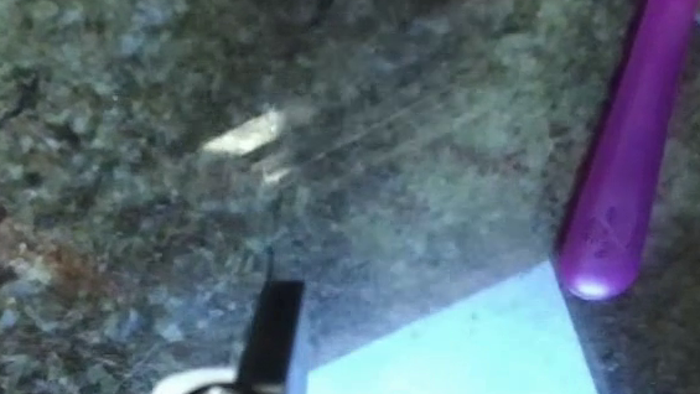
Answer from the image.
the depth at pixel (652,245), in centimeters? 25.7 cm
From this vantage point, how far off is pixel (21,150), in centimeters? 24.2 cm
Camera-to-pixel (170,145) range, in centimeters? 24.1 cm
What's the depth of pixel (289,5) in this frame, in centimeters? 22.3 cm
